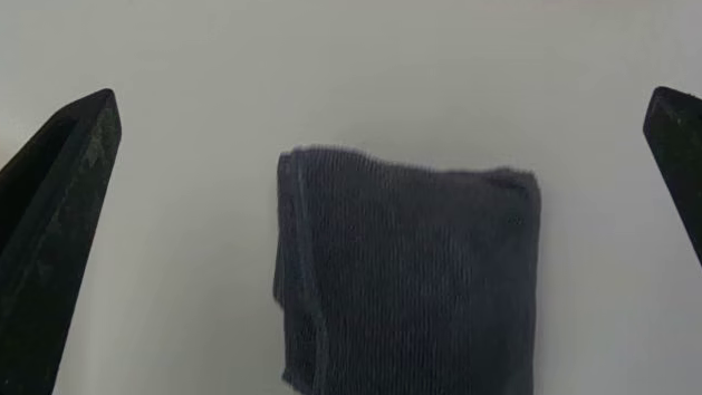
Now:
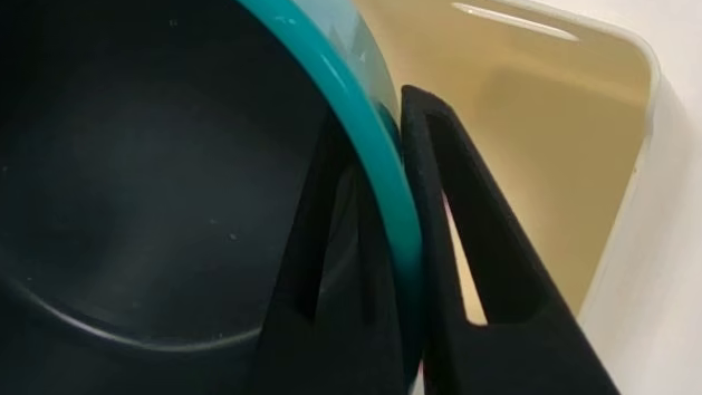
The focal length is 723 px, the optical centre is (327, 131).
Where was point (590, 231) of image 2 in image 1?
hidden
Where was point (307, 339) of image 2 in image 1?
on the gripper
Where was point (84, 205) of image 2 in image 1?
out of view
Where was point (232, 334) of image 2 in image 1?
out of view
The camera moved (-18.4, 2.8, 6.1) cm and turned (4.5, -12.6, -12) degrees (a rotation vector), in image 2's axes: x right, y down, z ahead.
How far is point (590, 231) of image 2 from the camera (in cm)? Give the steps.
Same point in image 1: hidden, so can't triangulate
Depth ~ 29.8 cm
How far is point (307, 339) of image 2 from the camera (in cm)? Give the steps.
Same point in image 1: it moves with the camera, so can't triangulate
Depth ~ 5.5 cm
